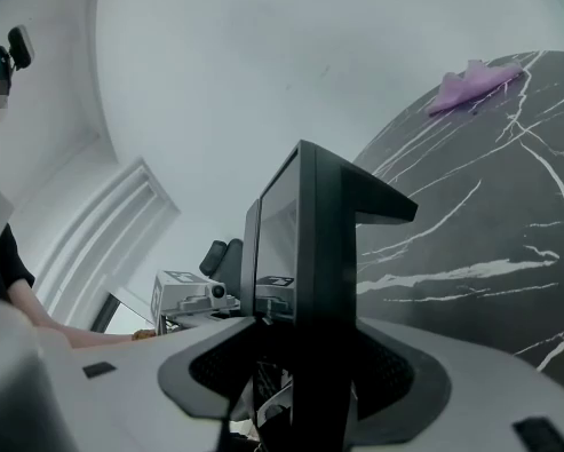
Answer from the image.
**Question:** How far is the spot at pixel (200, 343) from me, looking through this camera, in mm? Answer in a sentence.
**Answer:** The depth at the spot at pixel (200, 343) is 66mm.

**Question:** For this image, is the camera closer to the spot at pixel (271, 164) or not, when compared with the spot at pixel (413, 151)? Answer yes or no.
**Answer:** No.

**Question:** How far does the spot at pixel (257, 142) lie from the point of view of this shot, in mm? Answer in a sentence.
**Answer:** In camera coordinates, the spot at pixel (257, 142) has a depth of 778mm.

**Question:** Does the gap between the lens and the spot at pixel (235, 124) exceed 600mm? Answer yes or no.
**Answer:** Yes.

